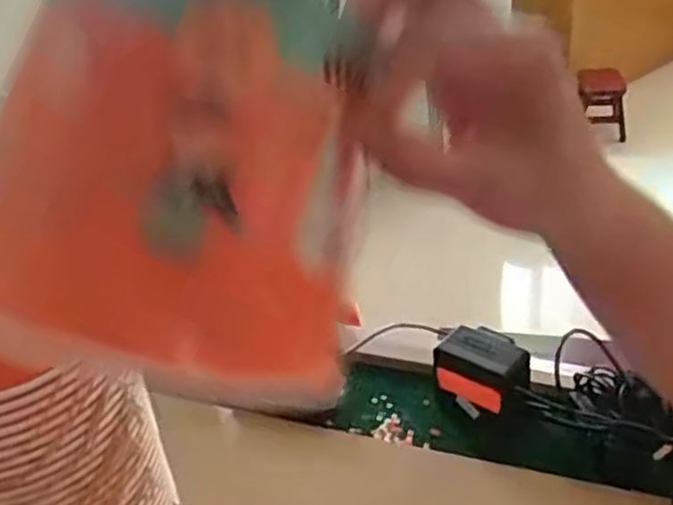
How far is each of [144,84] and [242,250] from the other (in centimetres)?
5.9

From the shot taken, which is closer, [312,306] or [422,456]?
[312,306]

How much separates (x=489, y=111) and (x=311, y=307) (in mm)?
95

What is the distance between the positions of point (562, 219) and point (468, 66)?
0.226 ft

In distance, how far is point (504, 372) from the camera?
0.621 meters

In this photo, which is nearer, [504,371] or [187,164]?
[187,164]

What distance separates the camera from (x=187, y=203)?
8.76 inches

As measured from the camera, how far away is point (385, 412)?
27.05 inches

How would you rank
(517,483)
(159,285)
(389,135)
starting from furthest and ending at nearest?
1. (517,483)
2. (389,135)
3. (159,285)

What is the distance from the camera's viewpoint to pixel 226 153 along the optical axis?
22.5 cm

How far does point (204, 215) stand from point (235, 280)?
0.023 meters

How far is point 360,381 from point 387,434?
11.5 centimetres

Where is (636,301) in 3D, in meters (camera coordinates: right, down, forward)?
(0.140, 0.023, 0.336)

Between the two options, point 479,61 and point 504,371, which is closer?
point 479,61

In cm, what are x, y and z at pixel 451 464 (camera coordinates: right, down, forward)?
(9.7, 17.8, 60.6)

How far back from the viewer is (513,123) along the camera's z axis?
26.0 centimetres

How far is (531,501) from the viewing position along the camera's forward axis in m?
0.556

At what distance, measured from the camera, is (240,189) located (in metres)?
0.228

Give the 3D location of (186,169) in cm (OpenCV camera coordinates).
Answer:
(-4.6, -2.6, 22.2)

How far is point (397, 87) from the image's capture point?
0.251m

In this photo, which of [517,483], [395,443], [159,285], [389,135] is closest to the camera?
[159,285]

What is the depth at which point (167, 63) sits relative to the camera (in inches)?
8.63
